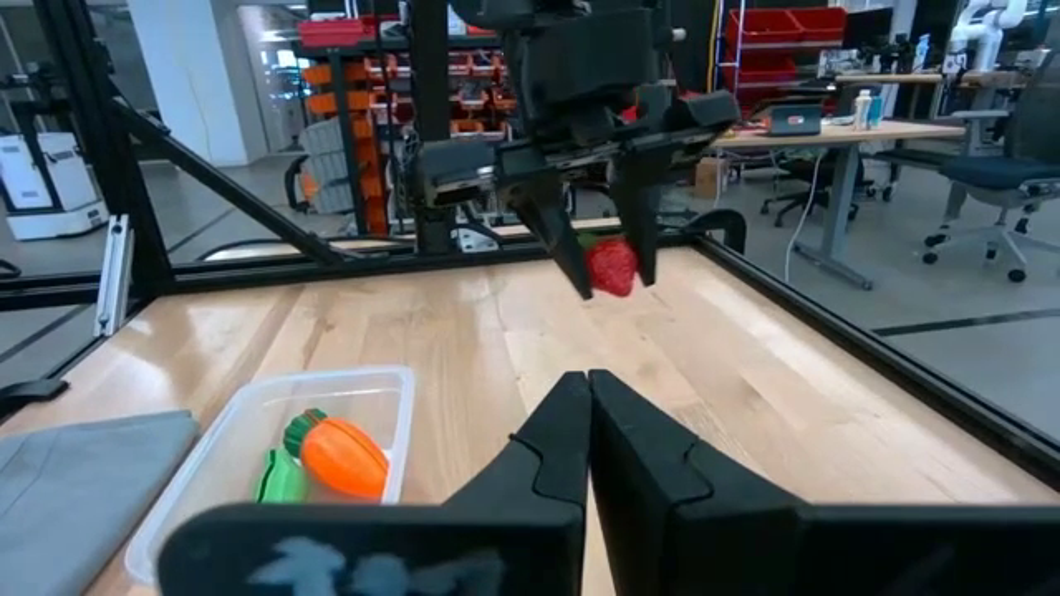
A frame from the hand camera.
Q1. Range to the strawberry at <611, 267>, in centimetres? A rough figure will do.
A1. 30

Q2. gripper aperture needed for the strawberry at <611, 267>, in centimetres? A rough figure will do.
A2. 3

